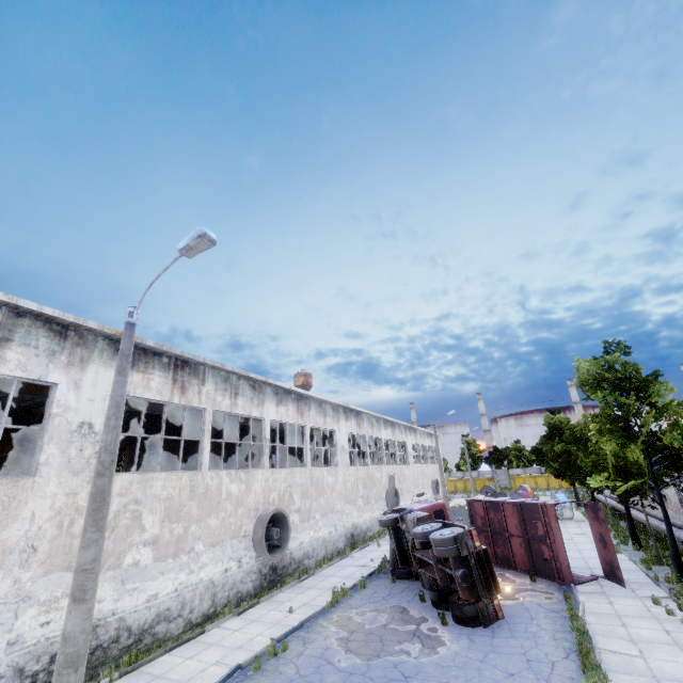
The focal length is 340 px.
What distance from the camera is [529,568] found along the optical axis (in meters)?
15.8

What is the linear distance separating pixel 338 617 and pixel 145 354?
12.2 m

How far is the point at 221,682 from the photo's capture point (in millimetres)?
8898

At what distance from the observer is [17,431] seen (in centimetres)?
2100

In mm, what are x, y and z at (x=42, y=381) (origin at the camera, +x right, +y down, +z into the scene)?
(-8834, 1181, 10078)

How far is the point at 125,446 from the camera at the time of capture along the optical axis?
2708cm

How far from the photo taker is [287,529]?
1733cm

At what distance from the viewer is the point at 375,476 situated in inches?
1184

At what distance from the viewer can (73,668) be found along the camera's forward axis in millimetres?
5691

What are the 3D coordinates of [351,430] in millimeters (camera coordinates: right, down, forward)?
(827, 7265, 27844)

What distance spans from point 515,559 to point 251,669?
42.8 ft

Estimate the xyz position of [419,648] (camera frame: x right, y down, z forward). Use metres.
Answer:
(2.32, 9.08, 10.10)

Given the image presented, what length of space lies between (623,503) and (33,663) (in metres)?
20.0

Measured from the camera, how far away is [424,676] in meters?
8.74

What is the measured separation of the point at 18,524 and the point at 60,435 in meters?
2.32

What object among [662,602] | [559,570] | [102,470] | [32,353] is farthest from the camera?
[559,570]

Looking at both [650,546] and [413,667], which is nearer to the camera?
[413,667]

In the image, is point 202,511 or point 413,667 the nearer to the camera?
point 413,667

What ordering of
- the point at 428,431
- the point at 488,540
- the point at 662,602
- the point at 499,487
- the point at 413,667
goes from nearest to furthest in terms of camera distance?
the point at 413,667
the point at 662,602
the point at 488,540
the point at 428,431
the point at 499,487

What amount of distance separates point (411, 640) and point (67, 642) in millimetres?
9306

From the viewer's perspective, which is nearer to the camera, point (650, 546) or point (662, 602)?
point (662, 602)

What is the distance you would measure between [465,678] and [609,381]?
1310cm

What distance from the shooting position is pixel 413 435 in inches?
1721
